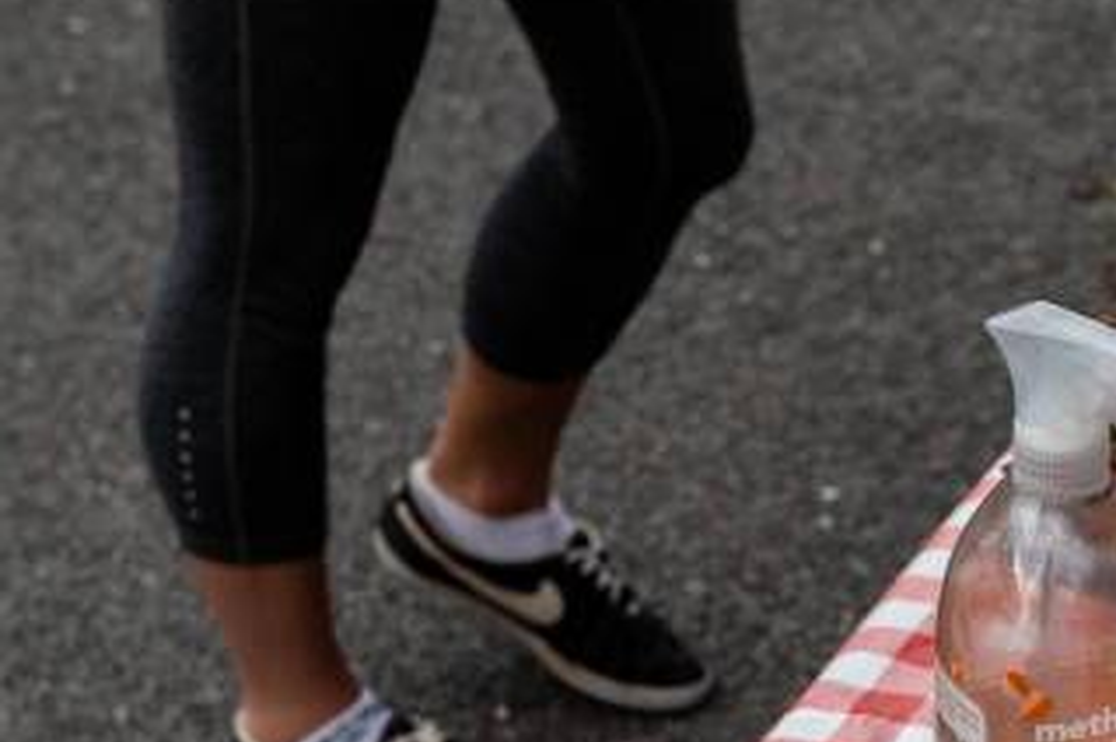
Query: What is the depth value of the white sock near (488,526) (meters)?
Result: 2.63
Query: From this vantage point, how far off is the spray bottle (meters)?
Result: 1.35
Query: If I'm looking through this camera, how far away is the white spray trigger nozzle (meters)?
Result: 1.31
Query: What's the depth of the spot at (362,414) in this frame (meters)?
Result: 3.16
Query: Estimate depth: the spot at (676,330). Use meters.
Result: 3.29
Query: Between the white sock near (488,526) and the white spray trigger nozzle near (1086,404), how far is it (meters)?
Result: 1.38
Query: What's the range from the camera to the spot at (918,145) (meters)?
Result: 3.64
